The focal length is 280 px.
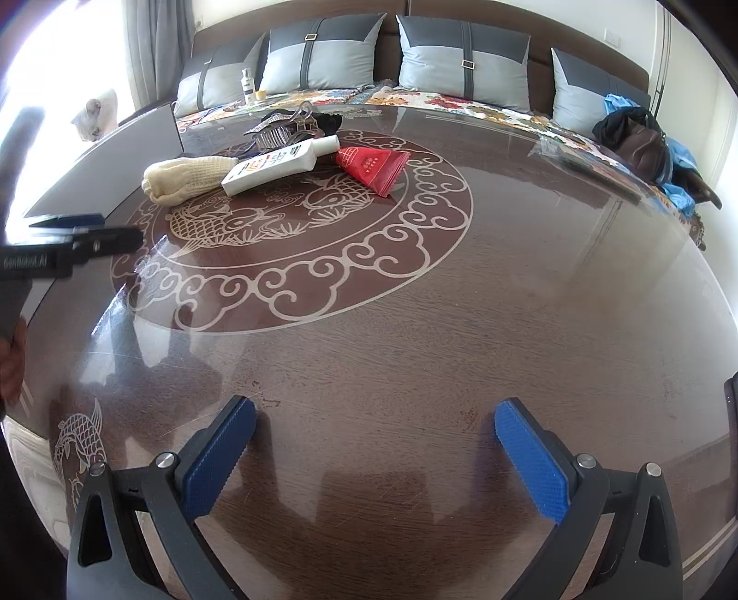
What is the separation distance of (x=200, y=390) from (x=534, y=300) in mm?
189

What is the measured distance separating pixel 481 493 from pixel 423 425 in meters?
0.039

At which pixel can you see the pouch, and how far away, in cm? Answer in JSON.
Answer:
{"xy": [184, 177], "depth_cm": 20.3}

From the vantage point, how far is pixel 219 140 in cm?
35.4

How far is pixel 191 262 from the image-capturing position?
17.1 centimetres

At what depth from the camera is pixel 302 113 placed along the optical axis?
0.742 ft

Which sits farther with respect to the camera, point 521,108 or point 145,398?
point 521,108

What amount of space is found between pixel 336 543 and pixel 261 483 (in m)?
0.039

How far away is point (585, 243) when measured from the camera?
0.188 meters

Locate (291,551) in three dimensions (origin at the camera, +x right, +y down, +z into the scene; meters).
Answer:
(-0.032, 0.090, 0.078)

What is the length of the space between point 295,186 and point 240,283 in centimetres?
11.7

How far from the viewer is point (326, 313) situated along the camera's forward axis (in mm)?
144

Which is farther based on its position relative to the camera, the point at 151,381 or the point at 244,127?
the point at 244,127

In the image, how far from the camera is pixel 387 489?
0.095 meters

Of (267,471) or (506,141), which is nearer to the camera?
(267,471)

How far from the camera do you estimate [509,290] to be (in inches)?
6.06

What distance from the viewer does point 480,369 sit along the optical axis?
0.411ft

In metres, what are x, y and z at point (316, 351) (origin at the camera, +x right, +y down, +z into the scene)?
(-0.027, 0.016, 0.131)
